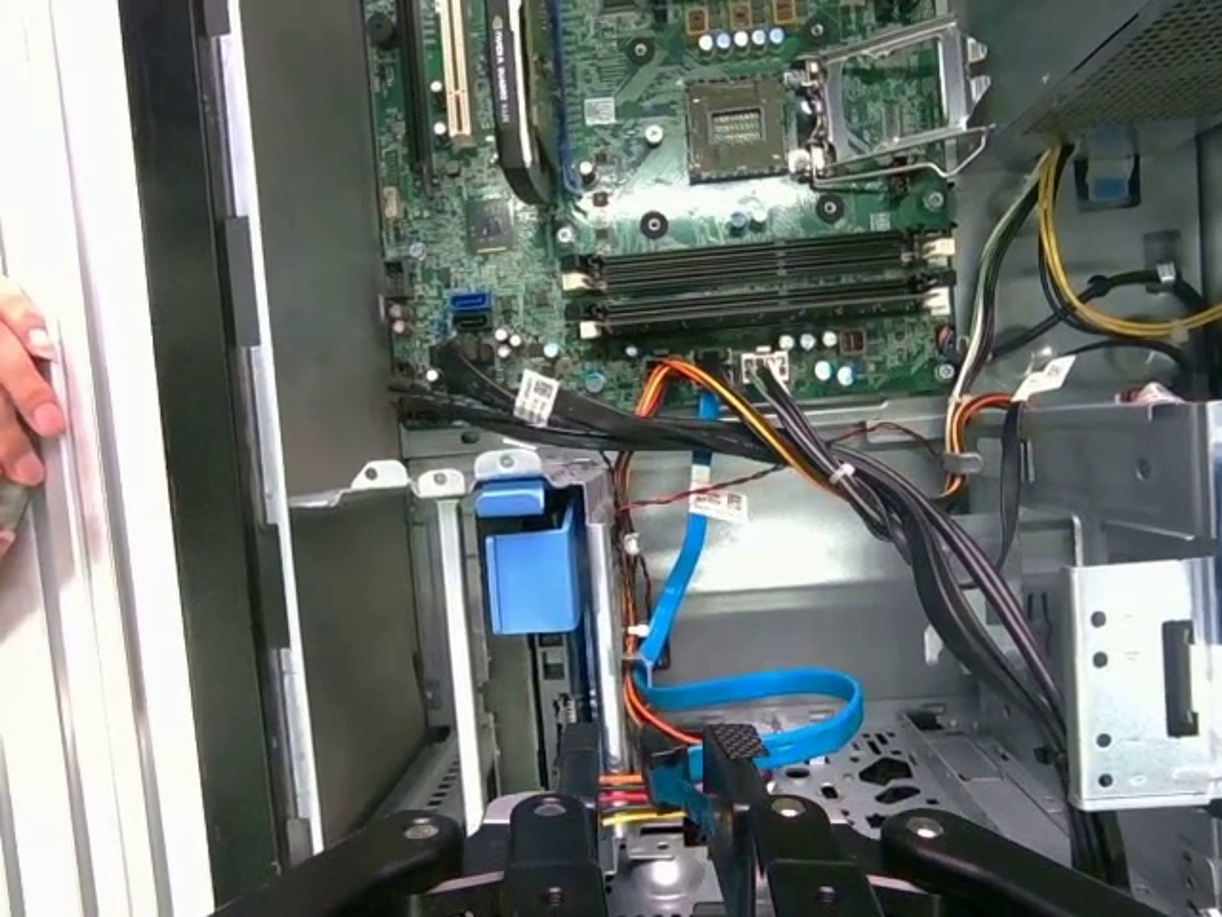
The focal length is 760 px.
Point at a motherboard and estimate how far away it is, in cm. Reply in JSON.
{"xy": [604, 209], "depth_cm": 33.0}
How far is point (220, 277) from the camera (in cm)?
18.3
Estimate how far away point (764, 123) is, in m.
0.322
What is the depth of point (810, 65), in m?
0.317
